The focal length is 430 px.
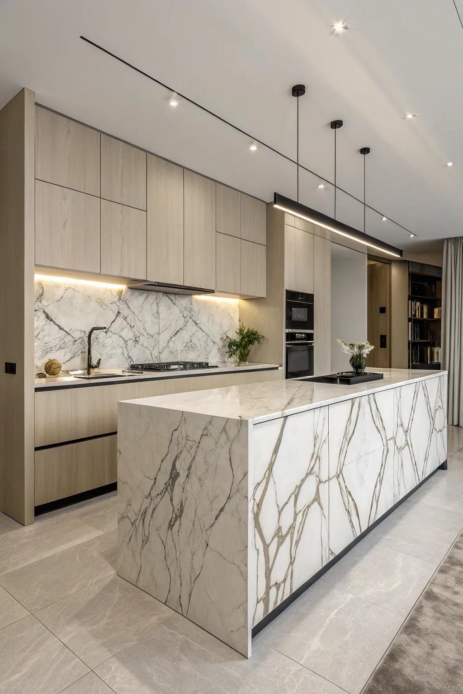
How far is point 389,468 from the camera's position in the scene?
276 cm

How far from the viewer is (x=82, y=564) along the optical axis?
2.22m

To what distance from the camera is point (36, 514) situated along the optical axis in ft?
9.25

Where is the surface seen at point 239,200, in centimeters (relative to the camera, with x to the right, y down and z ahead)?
(8, -157, 457)

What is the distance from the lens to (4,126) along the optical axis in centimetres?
290

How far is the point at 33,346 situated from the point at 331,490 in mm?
1984

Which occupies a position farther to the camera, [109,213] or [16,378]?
[109,213]

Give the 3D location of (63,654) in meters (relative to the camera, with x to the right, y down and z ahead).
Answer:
(-0.62, 1.13, 1.57)

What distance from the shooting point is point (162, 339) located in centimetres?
420

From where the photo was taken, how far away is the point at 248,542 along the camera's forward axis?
155 centimetres

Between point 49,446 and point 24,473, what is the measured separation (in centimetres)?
23

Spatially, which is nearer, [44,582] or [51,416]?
[44,582]

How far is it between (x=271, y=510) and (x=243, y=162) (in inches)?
122

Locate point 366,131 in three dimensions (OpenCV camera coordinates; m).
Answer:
(0.99, -1.59, 3.16)

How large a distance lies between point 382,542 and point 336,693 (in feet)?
3.93

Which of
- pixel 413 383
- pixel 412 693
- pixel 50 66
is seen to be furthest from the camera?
pixel 413 383

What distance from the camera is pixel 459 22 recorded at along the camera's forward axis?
211 centimetres

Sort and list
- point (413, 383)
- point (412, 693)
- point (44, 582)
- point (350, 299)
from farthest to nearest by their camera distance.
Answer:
point (350, 299) → point (413, 383) → point (44, 582) → point (412, 693)

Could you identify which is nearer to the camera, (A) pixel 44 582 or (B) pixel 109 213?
(A) pixel 44 582

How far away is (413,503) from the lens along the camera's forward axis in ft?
10.1

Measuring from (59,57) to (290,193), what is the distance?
8.80 ft

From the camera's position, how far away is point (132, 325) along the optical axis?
12.9ft

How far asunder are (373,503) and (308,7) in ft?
8.63
